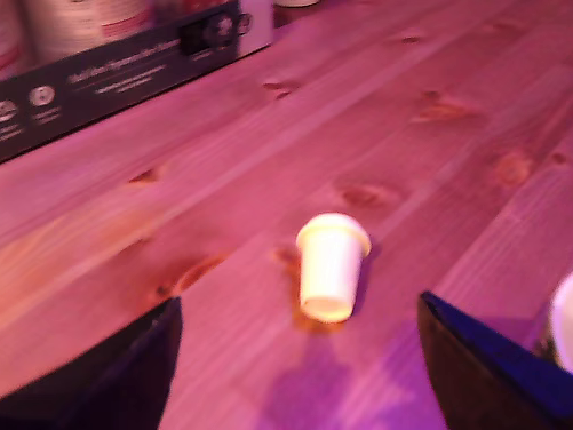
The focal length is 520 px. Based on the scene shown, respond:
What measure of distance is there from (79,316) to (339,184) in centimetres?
17.1

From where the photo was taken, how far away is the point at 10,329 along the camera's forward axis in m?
0.243

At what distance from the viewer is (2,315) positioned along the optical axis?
24.9cm

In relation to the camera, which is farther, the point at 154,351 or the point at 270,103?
the point at 270,103

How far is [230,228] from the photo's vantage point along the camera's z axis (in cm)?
30.0

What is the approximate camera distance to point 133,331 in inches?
4.39

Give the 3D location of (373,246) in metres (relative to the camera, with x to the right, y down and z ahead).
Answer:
(0.049, 0.018, 0.295)

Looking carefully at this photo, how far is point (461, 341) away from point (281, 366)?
0.469 ft

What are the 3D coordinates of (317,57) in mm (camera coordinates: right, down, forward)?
(28, -142, 465)

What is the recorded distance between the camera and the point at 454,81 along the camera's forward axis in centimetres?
44.1

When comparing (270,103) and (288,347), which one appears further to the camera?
(270,103)

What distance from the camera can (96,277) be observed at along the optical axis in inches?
10.56

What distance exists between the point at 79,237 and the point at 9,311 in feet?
0.178

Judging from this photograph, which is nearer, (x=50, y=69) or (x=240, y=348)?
(x=240, y=348)

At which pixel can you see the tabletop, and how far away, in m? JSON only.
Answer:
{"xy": [456, 124], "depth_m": 0.393}

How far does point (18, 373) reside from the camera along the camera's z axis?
0.227 metres

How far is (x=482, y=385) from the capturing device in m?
0.099

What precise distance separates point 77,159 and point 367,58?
268mm
